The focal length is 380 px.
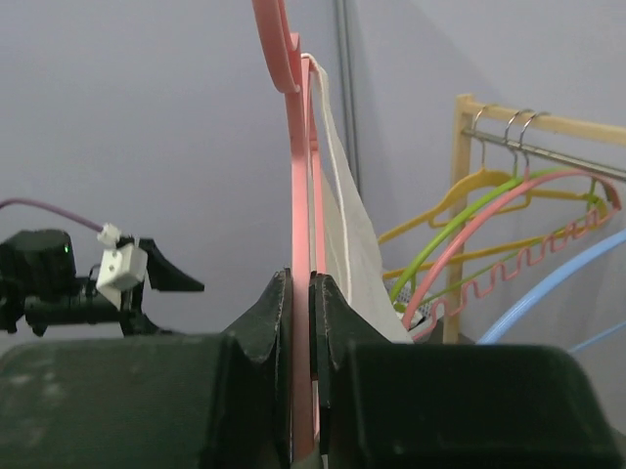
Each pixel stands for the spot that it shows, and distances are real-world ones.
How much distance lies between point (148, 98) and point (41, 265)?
480 millimetres

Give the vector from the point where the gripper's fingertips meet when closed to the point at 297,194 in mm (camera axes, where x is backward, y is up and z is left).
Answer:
(-12, 34, 4)

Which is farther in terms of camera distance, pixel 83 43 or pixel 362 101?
pixel 362 101

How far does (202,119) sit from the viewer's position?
848mm

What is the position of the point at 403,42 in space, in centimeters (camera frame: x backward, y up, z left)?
(-82.1, 41.4, -19.2)

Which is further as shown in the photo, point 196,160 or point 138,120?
point 196,160

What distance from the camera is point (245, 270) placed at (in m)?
1.009

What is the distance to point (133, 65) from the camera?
75.4cm

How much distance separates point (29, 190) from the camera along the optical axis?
0.724m

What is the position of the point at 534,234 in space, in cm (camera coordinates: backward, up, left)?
(-69.6, -0.2, -40.2)

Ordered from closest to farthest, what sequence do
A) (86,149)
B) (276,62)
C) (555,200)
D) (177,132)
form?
(276,62), (555,200), (86,149), (177,132)

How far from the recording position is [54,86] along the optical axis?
0.700m

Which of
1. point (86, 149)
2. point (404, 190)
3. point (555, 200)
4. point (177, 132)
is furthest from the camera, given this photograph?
point (404, 190)

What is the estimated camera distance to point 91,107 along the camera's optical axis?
73.9cm

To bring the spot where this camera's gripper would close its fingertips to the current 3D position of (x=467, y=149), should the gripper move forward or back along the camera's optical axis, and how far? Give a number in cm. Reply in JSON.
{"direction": "forward", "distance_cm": 39.3}

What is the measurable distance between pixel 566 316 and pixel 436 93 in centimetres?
49.7

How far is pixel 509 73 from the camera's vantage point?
649 mm

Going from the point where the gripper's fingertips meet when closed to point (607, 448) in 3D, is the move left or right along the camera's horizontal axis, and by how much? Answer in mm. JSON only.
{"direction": "right", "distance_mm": 24}

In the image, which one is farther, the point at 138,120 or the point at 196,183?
the point at 196,183

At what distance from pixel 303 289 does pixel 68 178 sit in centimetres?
79.6

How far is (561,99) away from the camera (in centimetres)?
59.1

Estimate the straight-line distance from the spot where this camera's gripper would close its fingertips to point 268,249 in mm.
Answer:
888

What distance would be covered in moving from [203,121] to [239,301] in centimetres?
46.7

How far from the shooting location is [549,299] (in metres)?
0.714

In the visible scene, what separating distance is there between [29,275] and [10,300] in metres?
0.043

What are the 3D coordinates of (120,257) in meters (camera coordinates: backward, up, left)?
(-0.426, -0.026, 0.217)

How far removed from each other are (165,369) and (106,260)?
1.497 ft
